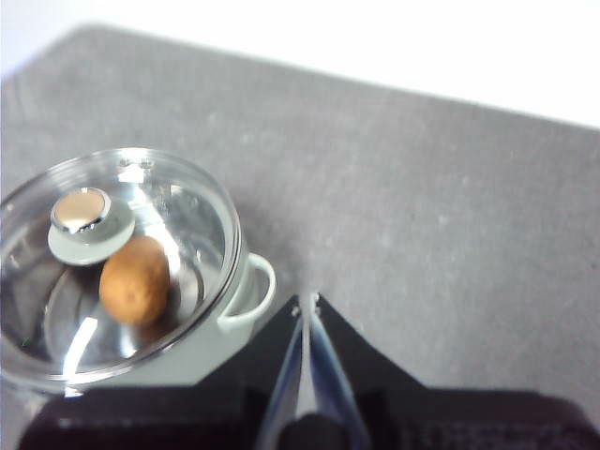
### Which way would a fan aimed from the knob at the lid push the air, left or right as seen by the camera?
right

### Is a small leftward camera yaw a good way to centre the orange-brown potato?
yes

### An arrow in the image starts at the lid and ends at the knob. Ignoring vertical movement, which way does it point, left or right?
left

